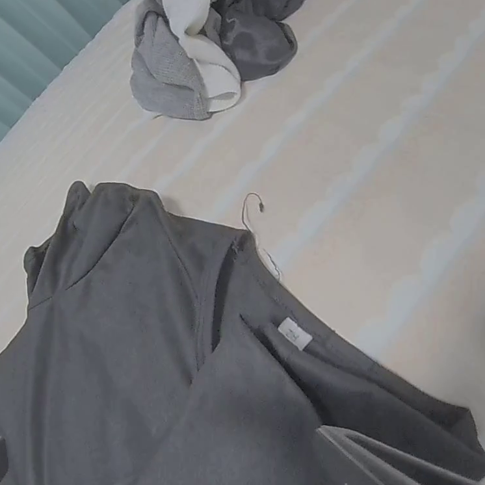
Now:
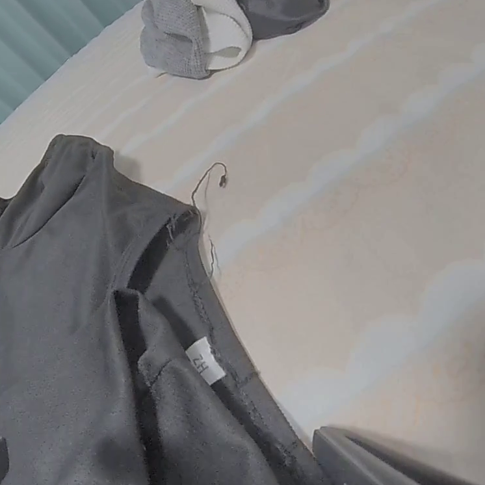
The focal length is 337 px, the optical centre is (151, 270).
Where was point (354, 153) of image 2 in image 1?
[354, 174]
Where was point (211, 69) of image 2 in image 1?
[211, 111]
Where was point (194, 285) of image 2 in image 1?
[265, 286]
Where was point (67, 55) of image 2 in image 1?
[28, 100]
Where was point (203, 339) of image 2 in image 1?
[288, 319]
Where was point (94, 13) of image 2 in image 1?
[47, 56]
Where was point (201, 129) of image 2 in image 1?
[224, 166]
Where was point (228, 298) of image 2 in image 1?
[295, 290]
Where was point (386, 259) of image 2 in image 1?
[393, 243]
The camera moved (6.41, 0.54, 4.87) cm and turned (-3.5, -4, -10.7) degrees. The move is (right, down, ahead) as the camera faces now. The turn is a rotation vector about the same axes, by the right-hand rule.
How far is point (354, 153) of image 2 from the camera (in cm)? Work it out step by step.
Same point in image 1: (354, 174)
Lens distortion: too large to triangulate
Depth by eye ≈ 13.3 cm
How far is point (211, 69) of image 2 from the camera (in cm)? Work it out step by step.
Same point in image 1: (211, 111)
Lens distortion: too large to triangulate
Depth by eye ≈ 26.1 cm
